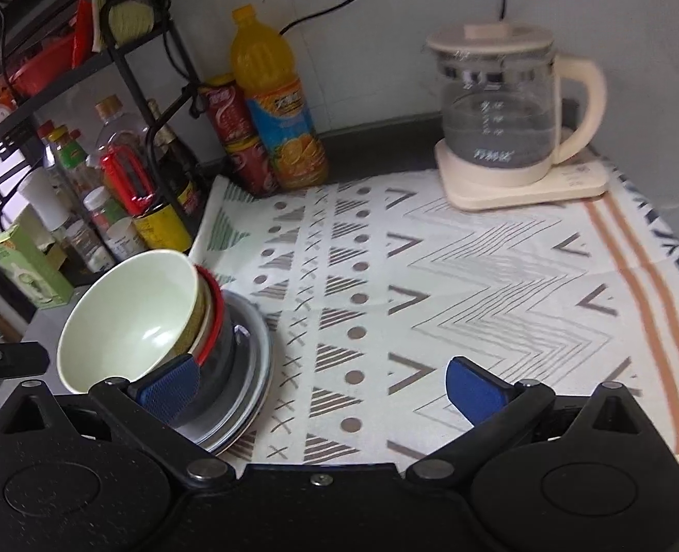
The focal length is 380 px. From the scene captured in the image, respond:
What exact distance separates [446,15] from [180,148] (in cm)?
42.3

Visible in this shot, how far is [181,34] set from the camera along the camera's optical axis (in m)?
0.44

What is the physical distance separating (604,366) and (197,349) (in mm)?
328

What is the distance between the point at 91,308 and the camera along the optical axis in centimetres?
30.2

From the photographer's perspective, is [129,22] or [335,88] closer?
[129,22]

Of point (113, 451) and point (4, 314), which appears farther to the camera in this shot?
point (4, 314)

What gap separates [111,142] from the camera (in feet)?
1.25

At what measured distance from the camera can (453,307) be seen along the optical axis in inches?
13.80

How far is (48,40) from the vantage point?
0.31 m

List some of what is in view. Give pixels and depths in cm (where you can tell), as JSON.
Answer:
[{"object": "glass kettle", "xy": [501, 115]}, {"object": "cloth", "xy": [465, 276], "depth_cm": 37.1}]

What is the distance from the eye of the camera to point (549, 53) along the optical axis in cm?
30.1

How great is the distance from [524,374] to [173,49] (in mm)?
593

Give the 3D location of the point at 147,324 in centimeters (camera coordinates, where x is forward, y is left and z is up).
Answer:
(33.1, 18.2, -4.7)

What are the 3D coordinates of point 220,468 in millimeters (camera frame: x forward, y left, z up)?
(55, 19, -32)

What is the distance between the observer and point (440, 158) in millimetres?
482

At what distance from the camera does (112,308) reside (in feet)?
1.03

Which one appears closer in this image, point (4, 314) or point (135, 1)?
point (135, 1)

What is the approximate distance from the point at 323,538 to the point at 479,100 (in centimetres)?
39.8
